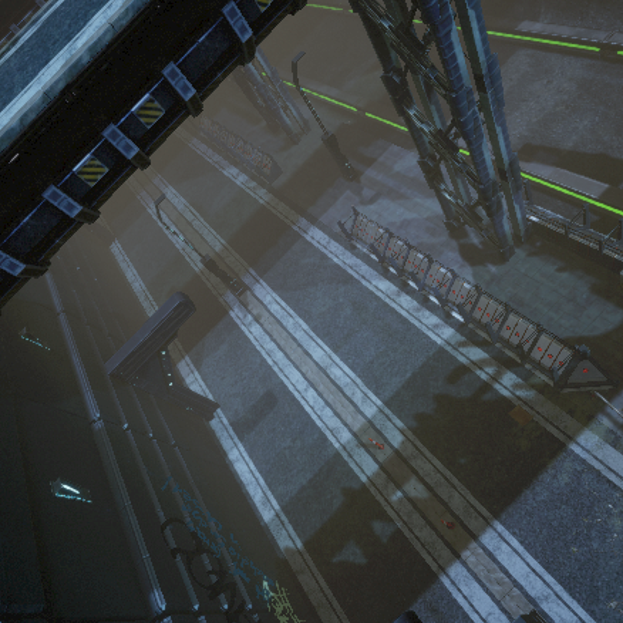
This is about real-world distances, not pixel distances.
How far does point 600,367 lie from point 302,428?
32.5 ft

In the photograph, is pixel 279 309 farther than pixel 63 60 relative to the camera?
Yes

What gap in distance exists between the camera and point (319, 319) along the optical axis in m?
18.8

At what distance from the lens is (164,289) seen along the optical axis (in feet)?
85.0

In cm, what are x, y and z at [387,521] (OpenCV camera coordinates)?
(234, 638, 1311)

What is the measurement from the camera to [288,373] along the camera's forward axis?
18179 mm

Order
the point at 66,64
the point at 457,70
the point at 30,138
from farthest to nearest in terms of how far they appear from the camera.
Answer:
the point at 457,70 → the point at 30,138 → the point at 66,64

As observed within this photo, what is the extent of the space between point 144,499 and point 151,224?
2242cm

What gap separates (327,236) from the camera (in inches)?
831

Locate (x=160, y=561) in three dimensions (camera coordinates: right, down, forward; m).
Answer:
(-3.28, 5.51, 9.84)

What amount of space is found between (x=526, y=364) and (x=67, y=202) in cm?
1228

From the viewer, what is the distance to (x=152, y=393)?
16.8 m

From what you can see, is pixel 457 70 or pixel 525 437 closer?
pixel 457 70

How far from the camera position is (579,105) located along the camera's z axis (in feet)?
61.6

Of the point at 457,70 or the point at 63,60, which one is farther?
the point at 457,70

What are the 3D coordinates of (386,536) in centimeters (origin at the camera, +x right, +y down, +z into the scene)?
(226, 676, 1290)

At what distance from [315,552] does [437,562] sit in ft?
13.0

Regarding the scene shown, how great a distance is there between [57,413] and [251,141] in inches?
848

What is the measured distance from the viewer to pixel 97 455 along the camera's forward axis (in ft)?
38.9

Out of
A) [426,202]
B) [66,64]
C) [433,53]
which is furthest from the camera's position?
[433,53]

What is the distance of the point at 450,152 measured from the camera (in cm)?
1312

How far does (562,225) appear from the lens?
13866 mm

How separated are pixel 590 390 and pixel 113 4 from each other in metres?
13.4
